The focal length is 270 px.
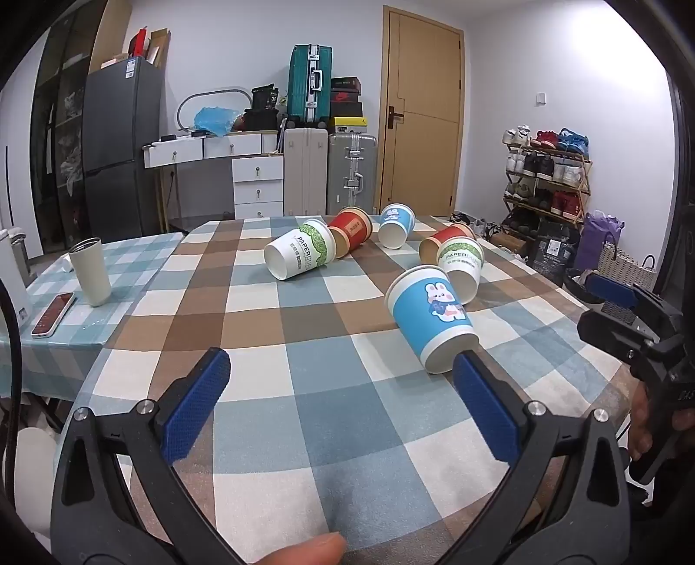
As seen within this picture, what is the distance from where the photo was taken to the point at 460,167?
8.352 feet

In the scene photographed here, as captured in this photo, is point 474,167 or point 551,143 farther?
point 474,167

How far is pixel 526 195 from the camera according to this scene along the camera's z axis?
1.586m

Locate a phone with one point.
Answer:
(53, 313)

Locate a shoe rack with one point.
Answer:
(547, 183)

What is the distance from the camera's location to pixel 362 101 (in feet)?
6.590

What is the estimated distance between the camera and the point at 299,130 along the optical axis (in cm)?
158.2

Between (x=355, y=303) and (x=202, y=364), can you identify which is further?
(x=355, y=303)

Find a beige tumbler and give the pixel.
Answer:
(91,272)

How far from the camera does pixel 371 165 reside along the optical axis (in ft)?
5.904

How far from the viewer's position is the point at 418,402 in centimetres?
19.1

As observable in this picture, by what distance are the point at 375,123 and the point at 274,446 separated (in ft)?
8.179

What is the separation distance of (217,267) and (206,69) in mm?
2197

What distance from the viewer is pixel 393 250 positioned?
0.493m

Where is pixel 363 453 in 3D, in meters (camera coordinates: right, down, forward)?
(0.016, 0.122, 0.151)

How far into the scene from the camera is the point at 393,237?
48.7 cm

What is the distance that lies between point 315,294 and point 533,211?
2.040 meters

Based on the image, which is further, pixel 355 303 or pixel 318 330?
pixel 355 303

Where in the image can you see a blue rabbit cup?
(430, 317)

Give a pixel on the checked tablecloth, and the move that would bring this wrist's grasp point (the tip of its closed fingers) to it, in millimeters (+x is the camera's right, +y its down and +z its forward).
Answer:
[304, 417], offset (-27, 73, 46)

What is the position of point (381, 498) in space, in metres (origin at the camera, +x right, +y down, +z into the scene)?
(0.025, 0.139, 0.119)

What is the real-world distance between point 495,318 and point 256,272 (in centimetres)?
34.1
